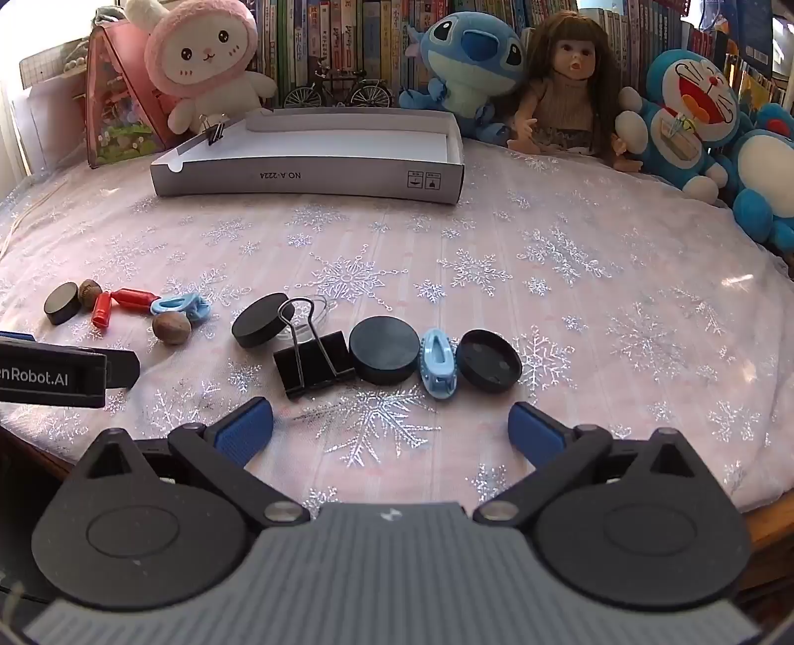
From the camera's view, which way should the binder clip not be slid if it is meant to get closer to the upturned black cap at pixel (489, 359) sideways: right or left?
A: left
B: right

A

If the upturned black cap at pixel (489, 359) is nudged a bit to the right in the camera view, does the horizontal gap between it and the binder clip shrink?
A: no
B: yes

A

